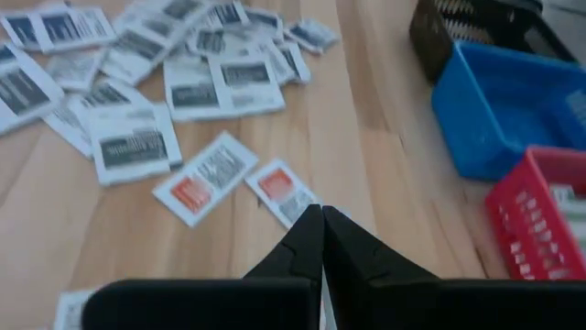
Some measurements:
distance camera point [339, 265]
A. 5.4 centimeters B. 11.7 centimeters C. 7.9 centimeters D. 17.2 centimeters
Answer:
C.
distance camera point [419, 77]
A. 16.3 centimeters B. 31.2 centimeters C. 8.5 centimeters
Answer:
B.
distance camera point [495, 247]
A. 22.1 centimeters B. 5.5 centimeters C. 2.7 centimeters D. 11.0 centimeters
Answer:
A.
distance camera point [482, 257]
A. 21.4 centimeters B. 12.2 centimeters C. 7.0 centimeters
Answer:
A.
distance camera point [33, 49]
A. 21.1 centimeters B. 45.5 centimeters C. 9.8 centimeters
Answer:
A.
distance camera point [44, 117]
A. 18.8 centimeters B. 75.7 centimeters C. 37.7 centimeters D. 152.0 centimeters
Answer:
A.
